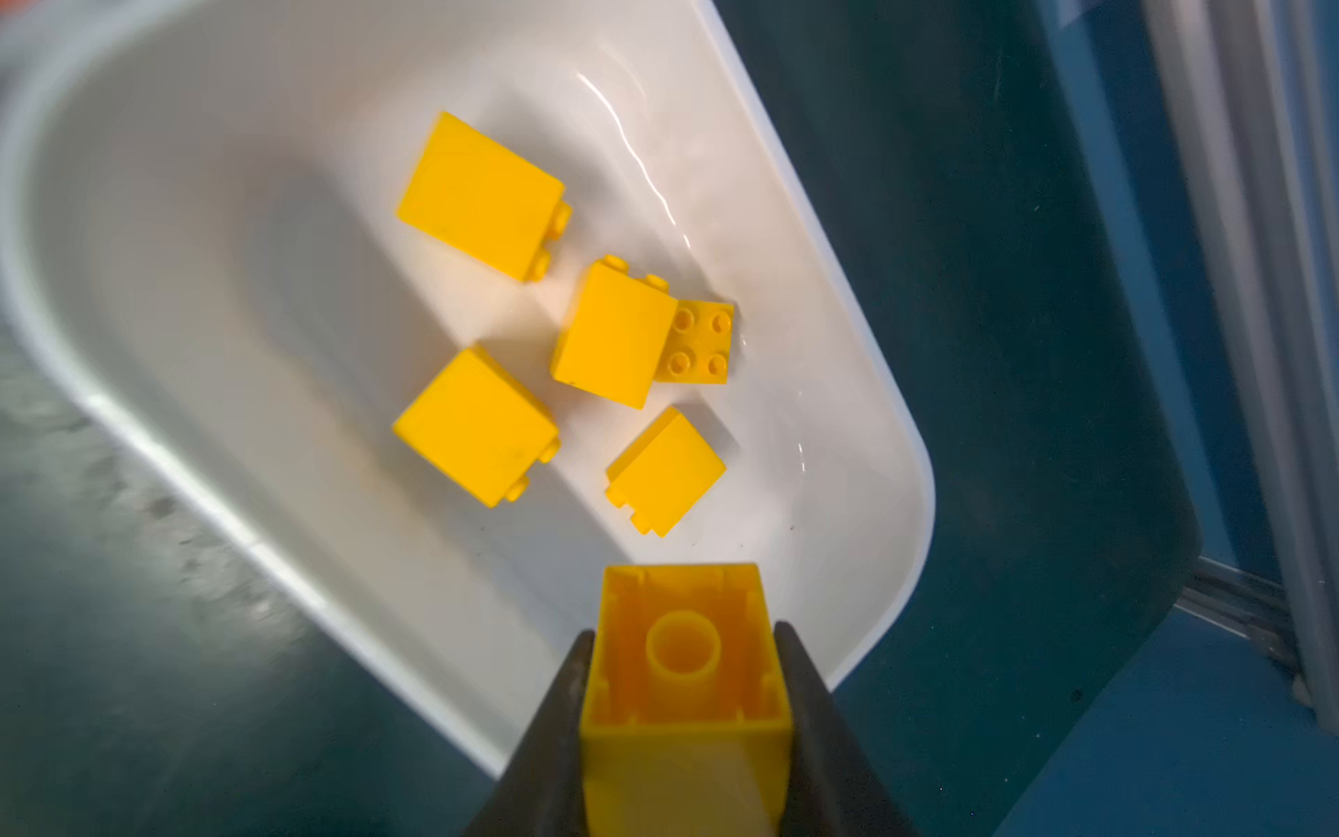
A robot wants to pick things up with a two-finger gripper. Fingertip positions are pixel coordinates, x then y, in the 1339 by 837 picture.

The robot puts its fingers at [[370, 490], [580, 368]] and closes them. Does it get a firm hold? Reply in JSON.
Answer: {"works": false, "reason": "blocked"}

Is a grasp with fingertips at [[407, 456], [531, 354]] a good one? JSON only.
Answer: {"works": true}

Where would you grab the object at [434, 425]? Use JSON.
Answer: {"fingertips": [[396, 364], [559, 476]]}

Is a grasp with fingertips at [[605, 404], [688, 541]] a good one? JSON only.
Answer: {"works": false, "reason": "blocked"}

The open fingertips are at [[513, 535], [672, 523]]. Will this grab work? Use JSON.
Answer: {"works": false, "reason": "blocked"}

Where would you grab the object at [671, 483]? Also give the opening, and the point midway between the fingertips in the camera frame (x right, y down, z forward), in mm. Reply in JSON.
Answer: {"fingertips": [[583, 480], [730, 456]], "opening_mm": 64, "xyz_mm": [-5, 31, 195]}

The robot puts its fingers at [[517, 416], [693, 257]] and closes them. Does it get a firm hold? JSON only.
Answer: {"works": false, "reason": "blocked"}

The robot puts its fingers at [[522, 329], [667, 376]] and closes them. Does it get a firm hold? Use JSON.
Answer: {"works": true}

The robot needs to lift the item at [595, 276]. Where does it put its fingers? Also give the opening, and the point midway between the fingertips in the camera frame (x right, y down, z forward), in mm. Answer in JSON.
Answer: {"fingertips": [[608, 451], [640, 211]], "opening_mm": 88, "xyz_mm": [-19, -20, 182]}

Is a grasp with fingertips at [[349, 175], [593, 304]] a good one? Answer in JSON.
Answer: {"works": false, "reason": "blocked"}

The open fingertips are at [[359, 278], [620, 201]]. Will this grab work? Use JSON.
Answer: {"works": true}

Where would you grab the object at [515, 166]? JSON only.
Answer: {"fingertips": [[461, 296], [527, 141]]}

